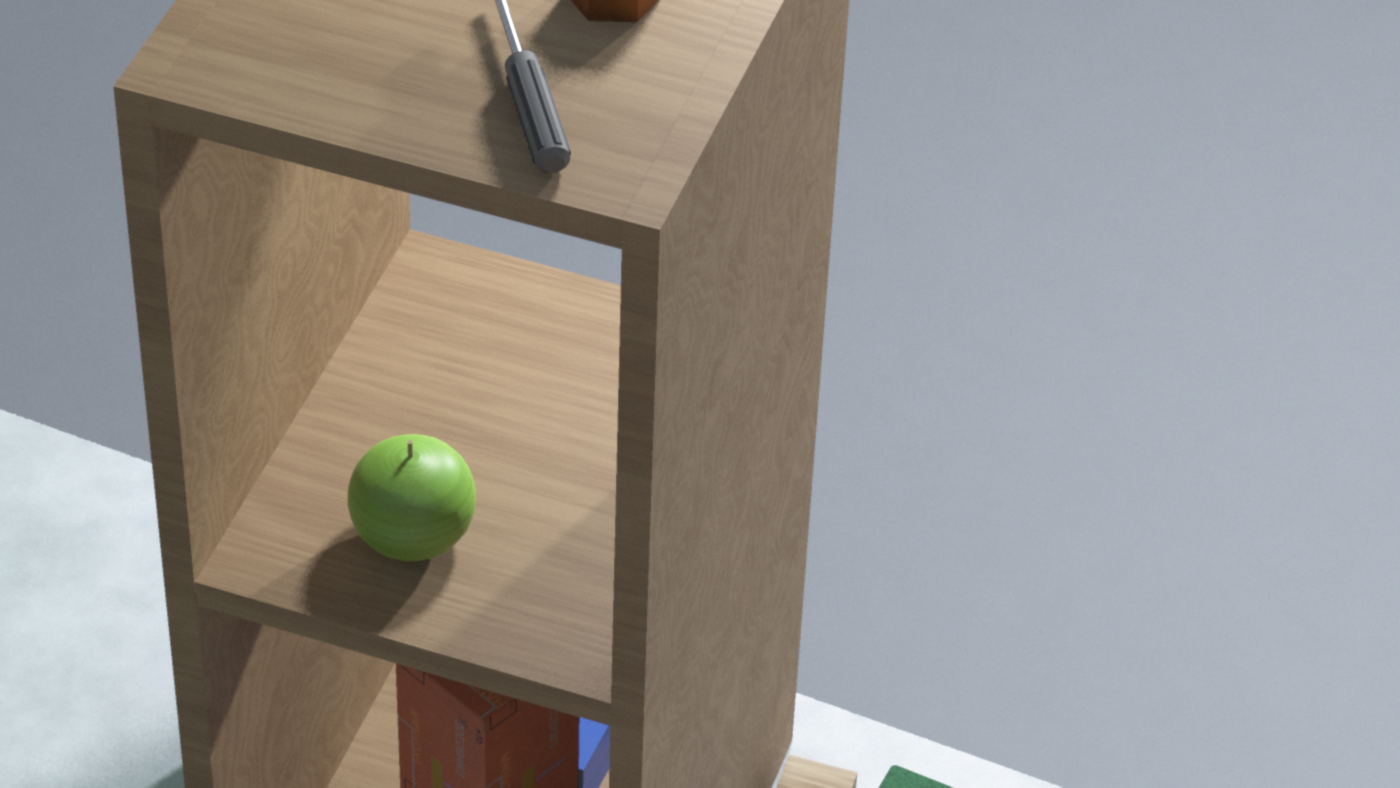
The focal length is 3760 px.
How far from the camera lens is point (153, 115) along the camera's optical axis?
1649 millimetres

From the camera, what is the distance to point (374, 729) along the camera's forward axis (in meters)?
2.210

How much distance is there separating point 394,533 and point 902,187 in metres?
2.066

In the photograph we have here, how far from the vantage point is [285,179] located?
1.838 m

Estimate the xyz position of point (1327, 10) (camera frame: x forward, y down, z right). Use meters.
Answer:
(4.085, -0.416, 0.681)

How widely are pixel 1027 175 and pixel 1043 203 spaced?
45 millimetres

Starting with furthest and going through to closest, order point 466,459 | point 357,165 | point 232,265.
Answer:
point 466,459 > point 232,265 > point 357,165

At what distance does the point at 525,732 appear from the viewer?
1.976 meters

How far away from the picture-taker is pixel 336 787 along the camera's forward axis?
7.145 ft

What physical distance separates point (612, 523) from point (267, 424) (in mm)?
182

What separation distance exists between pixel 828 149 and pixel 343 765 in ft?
1.741

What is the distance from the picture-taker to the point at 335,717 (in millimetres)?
2157

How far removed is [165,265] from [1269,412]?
2089 millimetres

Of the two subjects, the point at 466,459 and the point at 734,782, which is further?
the point at 734,782

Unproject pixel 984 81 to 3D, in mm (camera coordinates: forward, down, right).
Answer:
(3982, -331, 301)

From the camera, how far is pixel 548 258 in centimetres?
376.6

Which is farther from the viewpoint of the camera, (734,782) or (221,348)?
(734,782)

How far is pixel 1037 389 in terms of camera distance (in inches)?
143.94

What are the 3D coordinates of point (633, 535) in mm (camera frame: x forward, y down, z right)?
(1728, 65, -31)

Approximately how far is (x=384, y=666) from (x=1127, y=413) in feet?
5.050

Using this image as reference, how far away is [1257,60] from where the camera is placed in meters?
4.021

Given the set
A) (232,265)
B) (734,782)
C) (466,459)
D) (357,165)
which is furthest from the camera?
(734,782)
